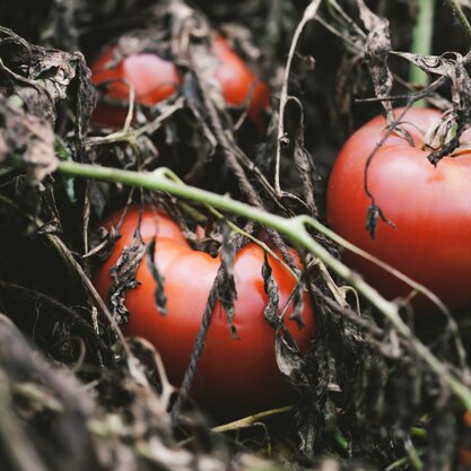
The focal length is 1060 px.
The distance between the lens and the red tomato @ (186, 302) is 14.0 in.
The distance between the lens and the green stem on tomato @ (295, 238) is 12.3 in.
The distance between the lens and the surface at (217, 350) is 14.0 in.
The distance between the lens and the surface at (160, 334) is 14.0 in.
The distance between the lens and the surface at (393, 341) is 12.0 in.
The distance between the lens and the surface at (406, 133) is 14.9 in.
